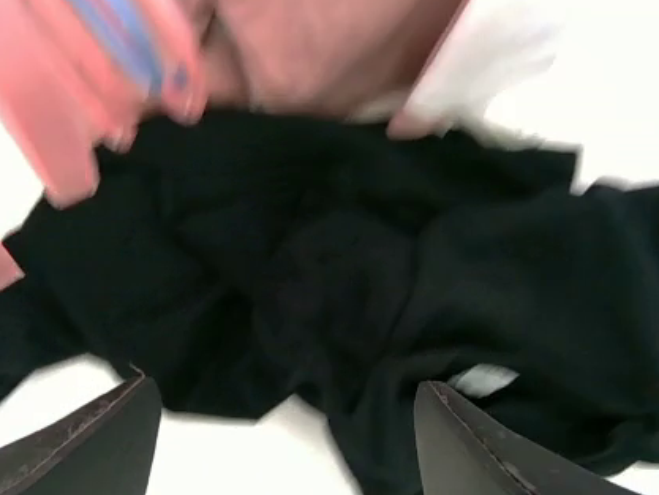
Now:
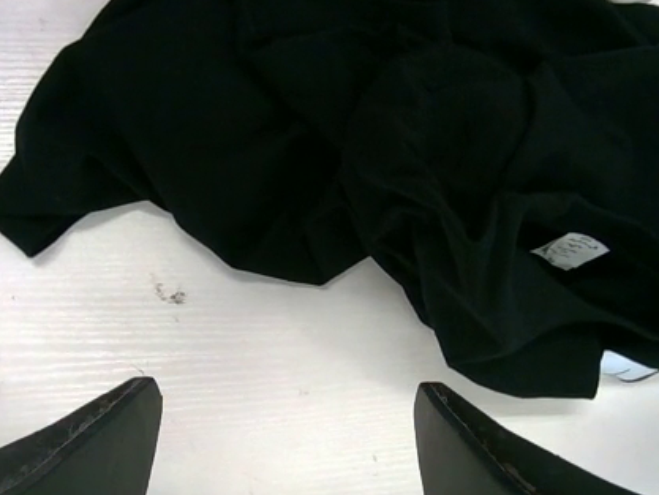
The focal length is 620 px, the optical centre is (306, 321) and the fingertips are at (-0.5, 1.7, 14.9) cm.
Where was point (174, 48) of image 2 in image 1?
[104, 228]
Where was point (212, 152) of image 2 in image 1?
[143, 312]
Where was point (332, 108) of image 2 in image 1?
[251, 267]
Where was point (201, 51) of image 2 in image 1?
[128, 228]
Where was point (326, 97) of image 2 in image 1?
[244, 258]
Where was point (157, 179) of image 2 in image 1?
[93, 339]
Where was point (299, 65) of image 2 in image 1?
[218, 233]
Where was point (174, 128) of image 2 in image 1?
[107, 295]
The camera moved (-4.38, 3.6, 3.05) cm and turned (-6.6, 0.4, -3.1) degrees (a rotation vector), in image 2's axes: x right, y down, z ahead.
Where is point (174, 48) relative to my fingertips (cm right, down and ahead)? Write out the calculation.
Match in image 1: (104, 228)
Lens distortion: small
Corrected for the turn = (104, 228) rotated by (6.6, -0.4, 3.1) degrees = (101, 142)
Disparity in y = 142 - 48 = 94 px
Pixels from centre = 142 - 321 = -179 px
Depth = (focal length * move down - pixels from centre * move ahead) / disparity = (620 * 3.6 - (-179) * 3.05) / 94 = (2232 - (-545.95)) / 94 = 2777.95 / 94 = 29.6 cm
Right of the camera ~ -6.3 cm
Down from the camera ~ -13.2 cm
From the fingertips = (right, down, depth) - fingertips = (-6.3, -13.2, 29.6) - (-0.5, 1.7, 14.9) = (-5.8, -14.9, 14.7) cm
Between the fingers? no
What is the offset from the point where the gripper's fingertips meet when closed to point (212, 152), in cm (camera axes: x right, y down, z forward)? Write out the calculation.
Match in image 1: (143, 312)
Lens distortion: small
Corrected for the turn = (143, 312) rotated by (6.6, -0.4, 3.1) degrees = (140, 231)
Disparity in y = 231 - 152 = 79 px
Pixels from centre = 231 - 321 = -90 px
Depth = (focal length * move down - pixels from centre * move ahead) / disparity = (620 * 3.6 - (-90) * 3.05) / 79 = (2232 - (-274.5)) / 79 = 2506.5 / 79 = 31.7 cm
Right of the camera = (x - centre x) * depth / focal length = (212 - 306) * 31.7 / 620 = -4.8 cm
Down from the camera = (y - centre y) * depth / focal length = (152 - 321) * 31.7 / 620 = -8.6 cm
From the fingertips = (right, down, depth) - fingertips = (-4.8, -8.6, 31.7) - (-0.5, 1.7, 14.9) = (-4.3, -10.3, 16.8) cm
Between the fingers? no
